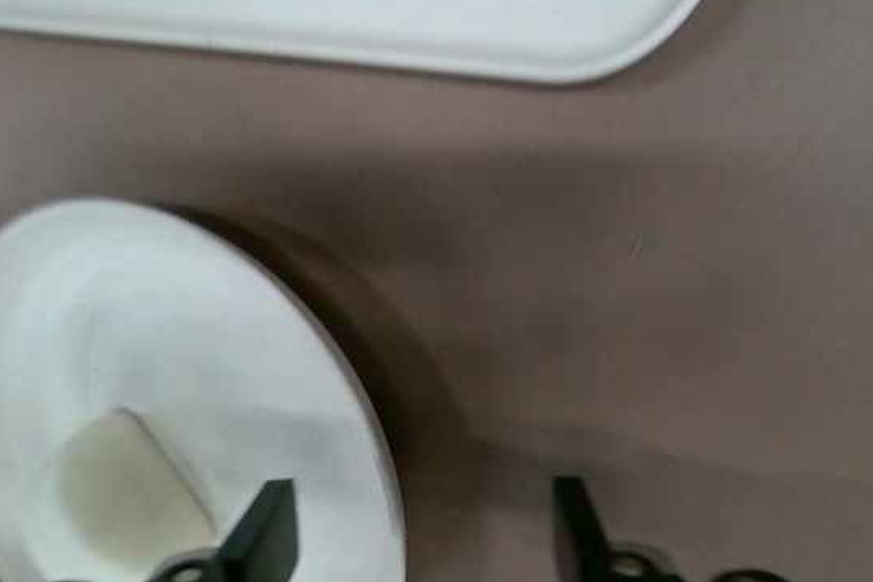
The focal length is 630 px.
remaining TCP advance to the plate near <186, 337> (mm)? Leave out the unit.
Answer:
46
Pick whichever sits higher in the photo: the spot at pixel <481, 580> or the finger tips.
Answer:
the finger tips
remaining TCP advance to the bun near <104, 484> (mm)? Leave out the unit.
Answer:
42
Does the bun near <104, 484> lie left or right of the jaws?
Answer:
left
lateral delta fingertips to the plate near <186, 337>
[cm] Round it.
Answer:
left 8
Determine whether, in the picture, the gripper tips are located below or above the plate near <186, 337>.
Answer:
below
